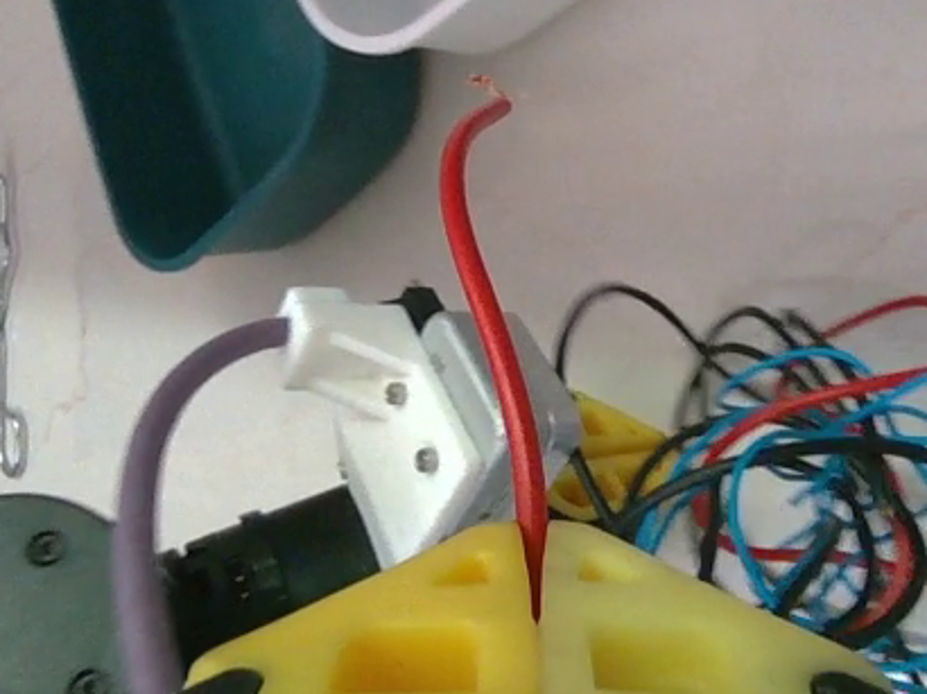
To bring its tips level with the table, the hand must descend 20 centimetres.
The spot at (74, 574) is 20 centimetres above the table.
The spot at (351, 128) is 4 centimetres above the table.
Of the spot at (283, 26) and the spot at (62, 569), the spot at (62, 569) is higher.
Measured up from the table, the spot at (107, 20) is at 4 centimetres.
